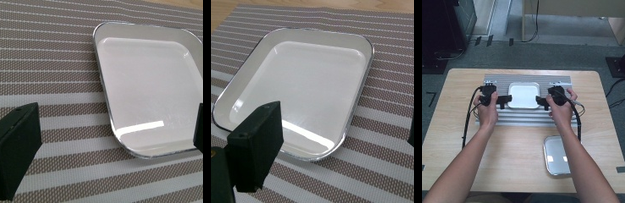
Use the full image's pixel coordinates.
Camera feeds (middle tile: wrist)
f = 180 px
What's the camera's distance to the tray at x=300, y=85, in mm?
217

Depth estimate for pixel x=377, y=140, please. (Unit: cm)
15.9

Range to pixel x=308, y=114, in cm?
19.3

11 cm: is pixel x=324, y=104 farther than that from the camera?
yep

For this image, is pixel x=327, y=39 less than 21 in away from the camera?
yep

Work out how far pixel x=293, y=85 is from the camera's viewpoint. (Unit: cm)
21.9

